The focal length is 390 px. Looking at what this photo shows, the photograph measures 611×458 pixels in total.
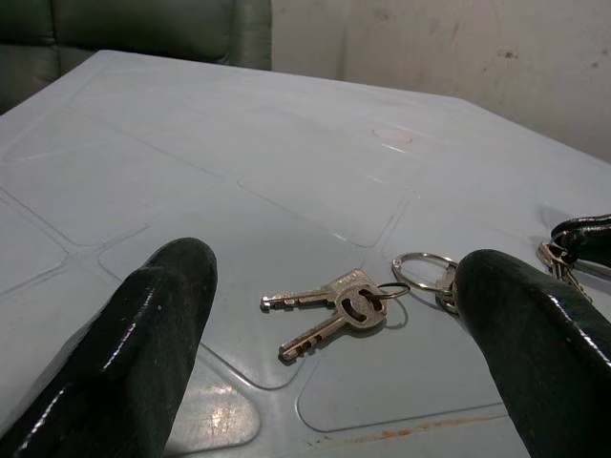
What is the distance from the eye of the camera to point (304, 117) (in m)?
0.482

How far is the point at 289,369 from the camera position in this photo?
14.0 centimetres

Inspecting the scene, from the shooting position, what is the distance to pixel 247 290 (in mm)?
175

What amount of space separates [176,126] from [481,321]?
13.73 inches

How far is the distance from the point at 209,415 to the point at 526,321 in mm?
95

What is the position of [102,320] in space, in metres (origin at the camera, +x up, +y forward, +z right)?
(-0.016, 0.063, -0.035)

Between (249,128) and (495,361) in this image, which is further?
(249,128)

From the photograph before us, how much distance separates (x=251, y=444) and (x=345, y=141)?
0.348 m

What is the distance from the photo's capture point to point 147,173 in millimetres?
267

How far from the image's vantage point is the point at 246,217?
0.775ft

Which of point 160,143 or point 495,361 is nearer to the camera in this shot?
point 495,361

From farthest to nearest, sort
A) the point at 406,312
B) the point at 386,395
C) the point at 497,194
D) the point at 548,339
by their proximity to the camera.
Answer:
the point at 497,194, the point at 406,312, the point at 386,395, the point at 548,339

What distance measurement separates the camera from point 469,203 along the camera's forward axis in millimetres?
320

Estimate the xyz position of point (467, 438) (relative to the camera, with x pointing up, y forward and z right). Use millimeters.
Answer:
(-70, 126, 51)

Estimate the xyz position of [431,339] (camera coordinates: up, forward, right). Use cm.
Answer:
(-4.9, 16.7, 5.2)

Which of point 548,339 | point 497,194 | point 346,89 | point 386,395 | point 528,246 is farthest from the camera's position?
point 346,89

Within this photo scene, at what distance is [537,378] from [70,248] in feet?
0.622

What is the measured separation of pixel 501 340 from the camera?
81 millimetres

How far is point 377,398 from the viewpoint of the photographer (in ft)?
0.445

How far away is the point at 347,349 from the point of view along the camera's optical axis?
0.153 meters

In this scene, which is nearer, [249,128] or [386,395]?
[386,395]

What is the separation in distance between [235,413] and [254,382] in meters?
0.014

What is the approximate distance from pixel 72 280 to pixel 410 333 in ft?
0.480
